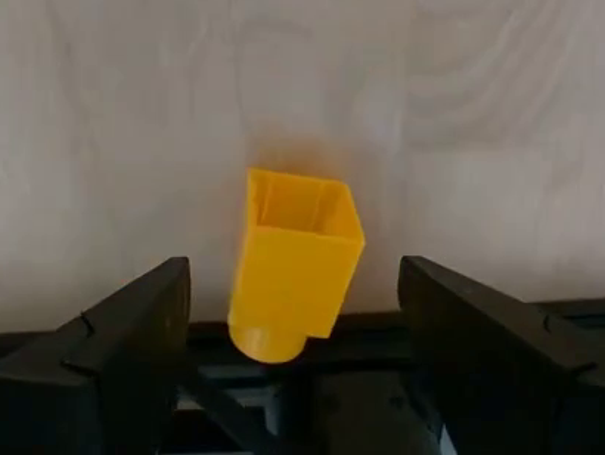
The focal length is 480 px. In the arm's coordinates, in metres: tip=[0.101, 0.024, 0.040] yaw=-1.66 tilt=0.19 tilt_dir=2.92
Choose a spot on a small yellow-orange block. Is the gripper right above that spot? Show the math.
Small yellow-orange block: pixel (295, 269)
Going straight down, the gripper lands at: (291, 253)
Offset right in the image ≈ 0.001 m
Offset up in the image ≈ -0.004 m
Image right, in the arm's axes = (cos(yaw), sin(yaw)) = (cos(-1.66), sin(-1.66)) = (-0.089, -0.996)
Image up, in the arm's axes = (-sin(yaw), cos(yaw)) = (0.996, -0.089)
Move = offset right × image right + offset up × image up = 0.001 × (-0.089, -0.996) + (-0.004) × (0.996, -0.089) = (-0.004, -0.001) m
Target = tip + move = (0.101, 0.024) + (-0.004, -0.001) = (0.097, 0.023) m
Length of the move = √((-0.004)² + (-0.001)²) = 0.004 m
Lined up (within 0.02 m)? 0.004 < 0.02, so yes
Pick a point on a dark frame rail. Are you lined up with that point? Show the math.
Dark frame rail: pixel (481, 324)
Going straight down, the gripper lands at: (291, 253)
Offset right in the image ≈ 0.027 m
Offset up in the image ≈ 0.017 m (as if seen from straight overhead; perspective puts the point's pixel below the landing spot)
Image right, in the arm's axes = (cos(yaw), sin(yaw)) = (cos(-1.66), sin(-1.66)) = (-0.089, -0.996)
Image up, in the arm's axes = (-sin(yaw), cos(yaw)) = (0.996, -0.089)
Move = offset right × image right + offset up × image up = 0.027 × (-0.089, -0.996) + 0.017 × (0.996, -0.089) = (0.015, -0.028) m
Target = tip + move = (0.101, 0.024) + (0.015, -0.028) = (0.116, -0.004) m
Length of the move = √(0.015² + (-0.028)²) = 0.032 m
Lined up (within 0.02 m)? 0.032 ≥ 0.02, so no
